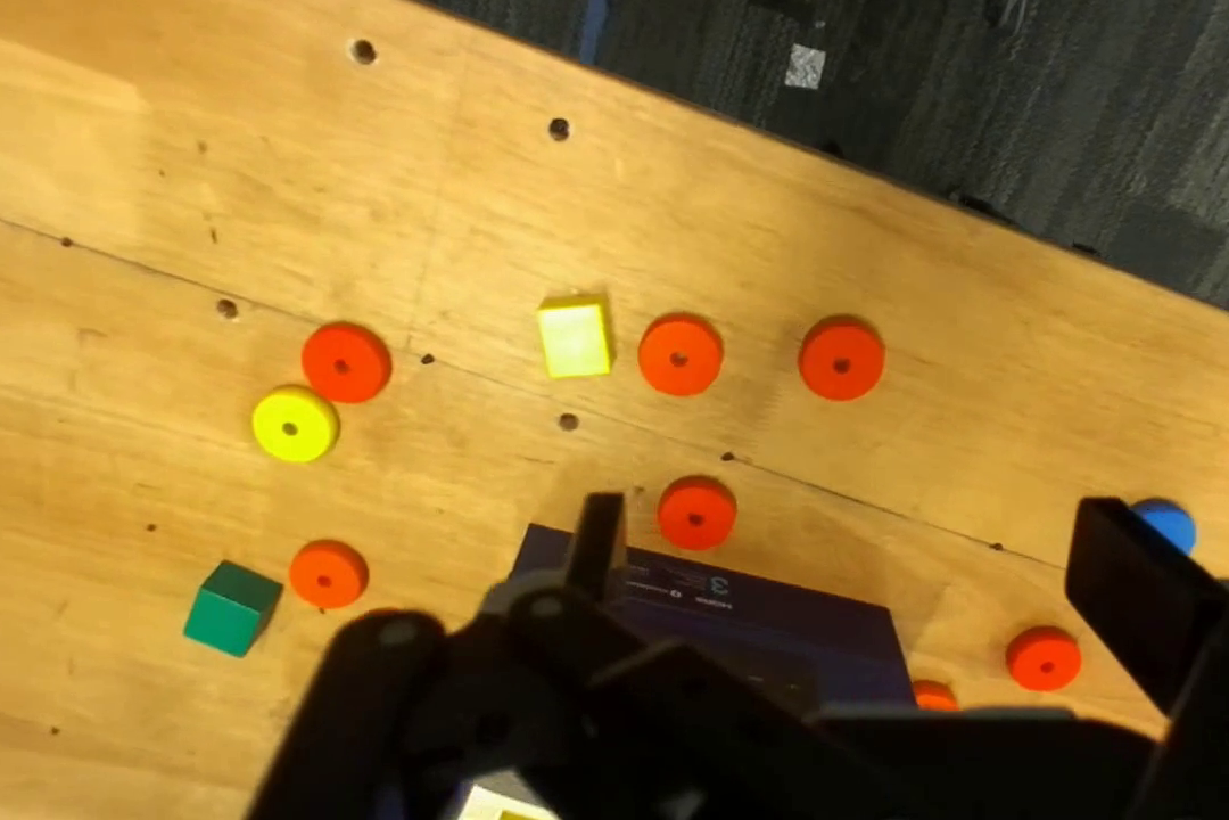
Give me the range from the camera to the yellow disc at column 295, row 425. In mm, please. 386 millimeters
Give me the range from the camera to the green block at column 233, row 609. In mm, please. 415 millimeters
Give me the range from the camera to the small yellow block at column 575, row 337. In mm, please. 356 millimeters
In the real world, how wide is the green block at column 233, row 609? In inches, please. 1.4 inches
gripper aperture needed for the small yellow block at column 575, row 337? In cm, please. 2.9 centimeters
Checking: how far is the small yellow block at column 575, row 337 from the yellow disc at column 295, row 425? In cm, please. 14.2 centimeters
